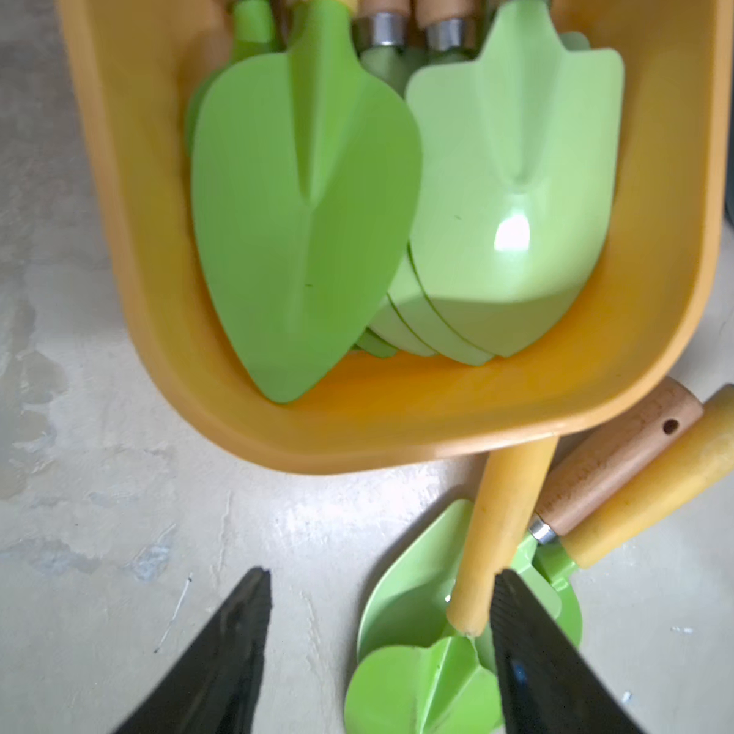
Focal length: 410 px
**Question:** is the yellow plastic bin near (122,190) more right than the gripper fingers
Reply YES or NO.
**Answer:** NO

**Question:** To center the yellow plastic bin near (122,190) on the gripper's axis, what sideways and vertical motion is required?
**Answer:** 2.4 in to the left / 3.1 in up

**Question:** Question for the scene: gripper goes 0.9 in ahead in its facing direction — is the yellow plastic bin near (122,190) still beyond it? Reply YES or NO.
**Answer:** YES

